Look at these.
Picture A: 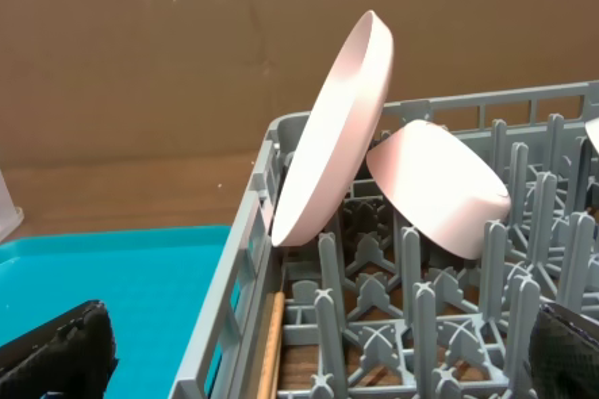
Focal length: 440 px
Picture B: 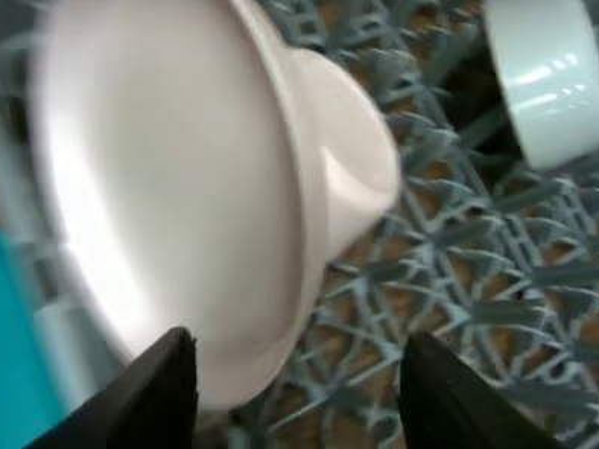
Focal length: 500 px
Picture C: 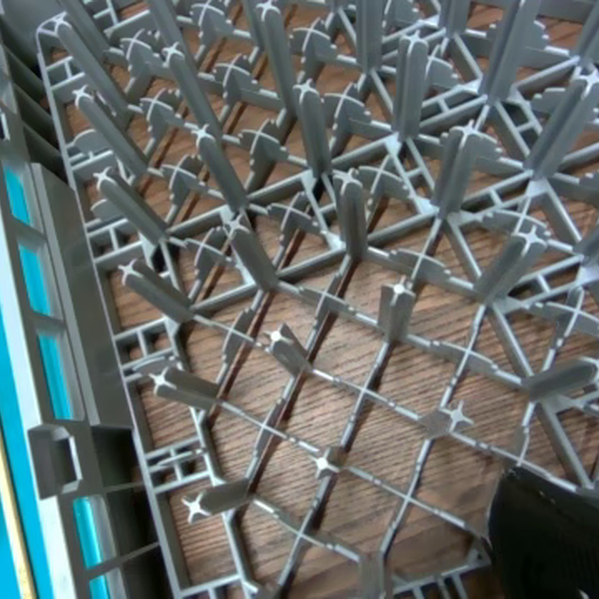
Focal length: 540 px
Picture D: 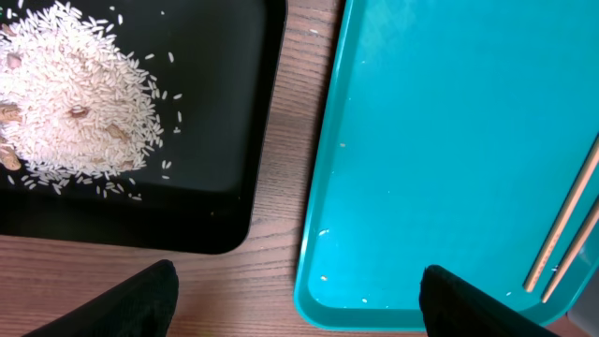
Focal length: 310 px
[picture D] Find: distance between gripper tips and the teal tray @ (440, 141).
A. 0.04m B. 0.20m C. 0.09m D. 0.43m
B. 0.20m

